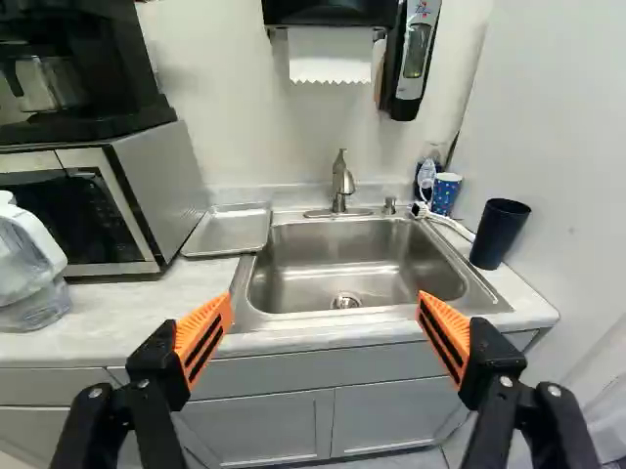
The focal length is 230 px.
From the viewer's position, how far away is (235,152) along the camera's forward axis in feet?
2.70

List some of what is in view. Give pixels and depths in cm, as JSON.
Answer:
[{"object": "dark blue cup", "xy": [499, 233], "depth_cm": 55.2}, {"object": "shallow metal tray", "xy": [229, 233], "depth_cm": 76.0}, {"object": "blue dotted cup", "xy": [445, 193], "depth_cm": 79.0}, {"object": "microwave", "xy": [147, 190], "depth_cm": 51.4}, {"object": "soap dispenser", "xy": [415, 59], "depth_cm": 64.0}, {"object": "faucet", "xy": [342, 184], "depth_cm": 61.5}]

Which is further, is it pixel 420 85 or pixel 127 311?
pixel 420 85

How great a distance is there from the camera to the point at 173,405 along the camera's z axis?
11.5 centimetres

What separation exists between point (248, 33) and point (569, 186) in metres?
0.88

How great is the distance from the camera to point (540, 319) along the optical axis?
1.589ft

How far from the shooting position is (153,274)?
0.60 m

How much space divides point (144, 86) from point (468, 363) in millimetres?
779

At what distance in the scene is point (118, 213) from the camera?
476 millimetres

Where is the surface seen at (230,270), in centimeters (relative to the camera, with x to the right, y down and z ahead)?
(-24.6, 6.8, 62.0)

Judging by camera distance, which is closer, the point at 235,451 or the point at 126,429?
the point at 126,429

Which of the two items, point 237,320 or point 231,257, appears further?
point 231,257

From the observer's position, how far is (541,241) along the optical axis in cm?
52.5

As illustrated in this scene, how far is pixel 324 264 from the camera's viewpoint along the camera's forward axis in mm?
904

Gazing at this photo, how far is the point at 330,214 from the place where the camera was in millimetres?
870

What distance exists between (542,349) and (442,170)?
2.090 feet

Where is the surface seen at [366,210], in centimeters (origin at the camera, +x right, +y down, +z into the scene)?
(16.7, -13.1, 89.5)

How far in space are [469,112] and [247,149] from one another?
747 mm
